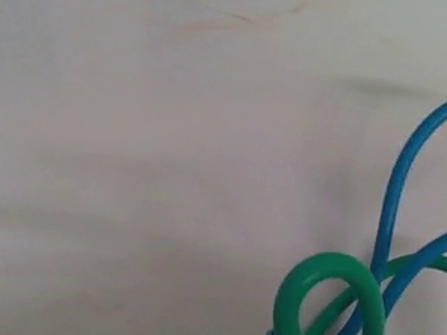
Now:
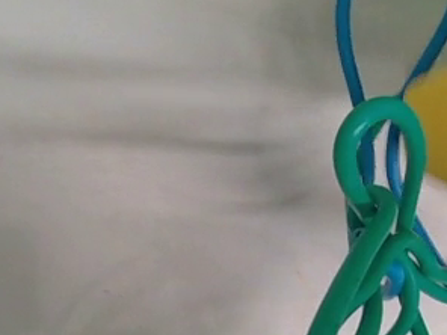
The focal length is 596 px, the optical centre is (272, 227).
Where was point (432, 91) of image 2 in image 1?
moved
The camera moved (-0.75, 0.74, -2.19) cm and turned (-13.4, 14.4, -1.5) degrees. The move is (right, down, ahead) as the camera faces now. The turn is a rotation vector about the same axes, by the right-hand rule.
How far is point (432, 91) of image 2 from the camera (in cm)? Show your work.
Same point in image 1: it moved, so can't triangulate
Estimated depth ≈ 9.9 cm
